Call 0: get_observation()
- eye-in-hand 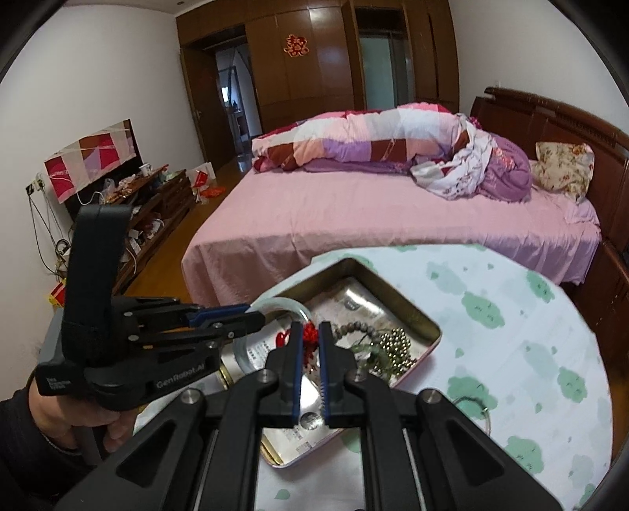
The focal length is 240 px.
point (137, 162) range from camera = 157 cm
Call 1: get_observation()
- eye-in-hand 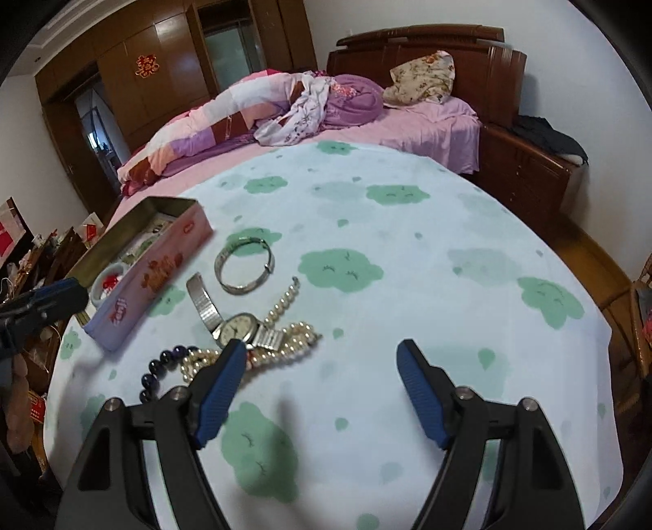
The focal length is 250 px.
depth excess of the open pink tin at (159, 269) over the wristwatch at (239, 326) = 5 cm
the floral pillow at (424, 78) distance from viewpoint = 95 cm
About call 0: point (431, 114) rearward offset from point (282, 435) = 58 cm
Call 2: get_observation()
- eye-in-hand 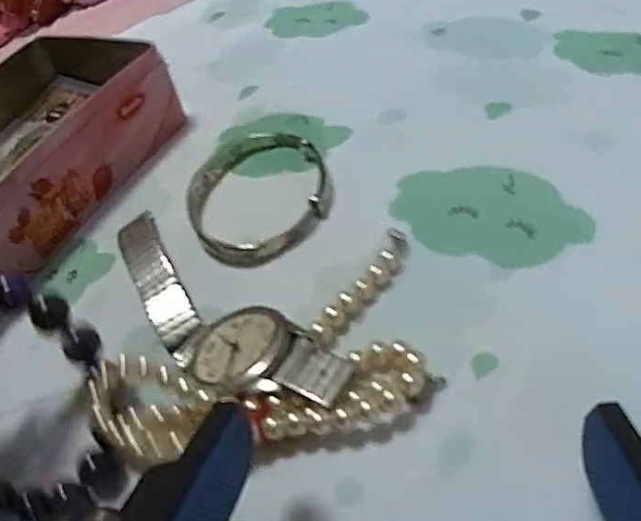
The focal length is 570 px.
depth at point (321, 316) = 18 cm
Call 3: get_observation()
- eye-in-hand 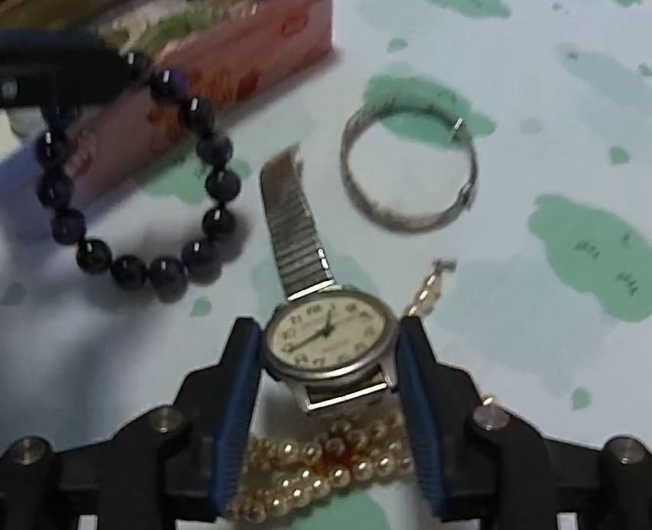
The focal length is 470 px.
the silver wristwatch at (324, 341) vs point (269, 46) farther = point (269, 46)
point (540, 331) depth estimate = 15 cm
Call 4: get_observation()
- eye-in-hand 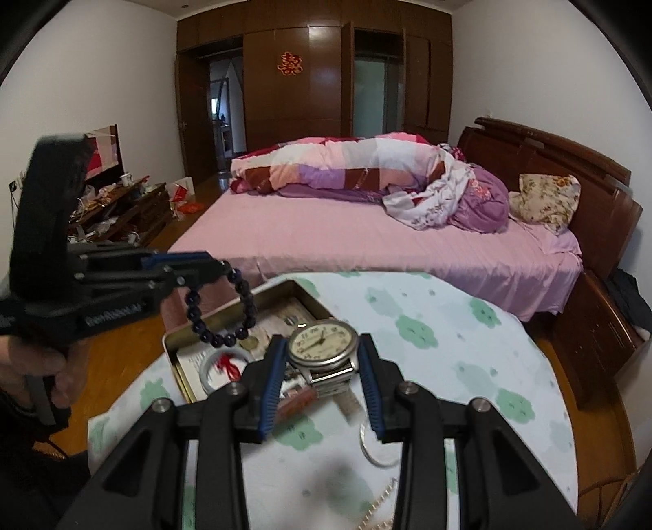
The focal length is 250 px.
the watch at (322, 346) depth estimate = 11 cm
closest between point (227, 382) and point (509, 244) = point (227, 382)
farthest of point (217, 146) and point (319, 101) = point (217, 146)
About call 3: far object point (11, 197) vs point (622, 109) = point (622, 109)
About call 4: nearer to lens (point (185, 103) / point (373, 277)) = point (373, 277)
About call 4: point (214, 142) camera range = 341 cm
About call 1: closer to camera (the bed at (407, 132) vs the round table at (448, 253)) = the round table
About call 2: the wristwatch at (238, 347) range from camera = 17 cm
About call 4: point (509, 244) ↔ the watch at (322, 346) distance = 112 cm
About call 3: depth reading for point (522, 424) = 8 cm
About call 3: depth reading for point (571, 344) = 14 cm
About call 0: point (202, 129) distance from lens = 268 cm
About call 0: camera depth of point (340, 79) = 222 cm
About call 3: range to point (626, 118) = 20 cm
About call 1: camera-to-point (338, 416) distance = 13 cm
